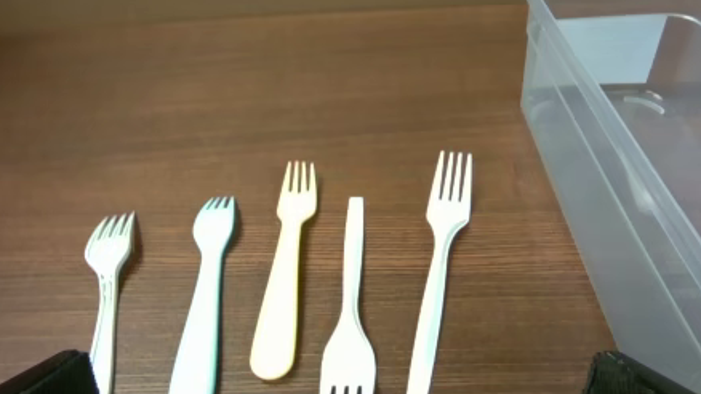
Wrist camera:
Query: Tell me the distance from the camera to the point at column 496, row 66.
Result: ~47.8 cm
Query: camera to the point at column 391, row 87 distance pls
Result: ~46.5 cm
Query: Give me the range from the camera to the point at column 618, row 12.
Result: ~38.3 cm
